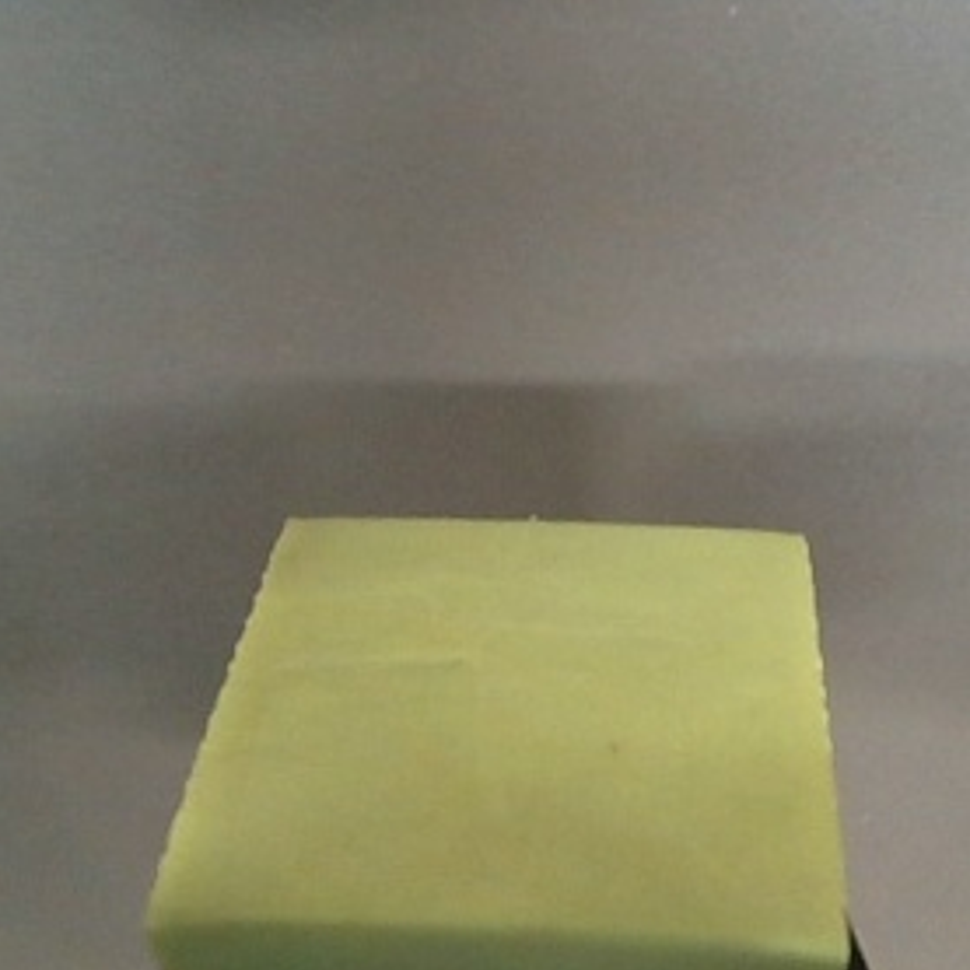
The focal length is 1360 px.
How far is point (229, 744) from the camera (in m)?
0.134
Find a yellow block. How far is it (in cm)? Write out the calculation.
Position in the image: (499, 891)
Opposite edges: (155, 889), (842, 889)
Size in the image = 842 - 155 = 687 px
Real size: about 6.1 cm
Depth = focal length * real size / size in the image = 1360 * 6.1 / 687 = 12.1 cm
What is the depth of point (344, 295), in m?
0.221
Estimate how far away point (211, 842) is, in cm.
12.4
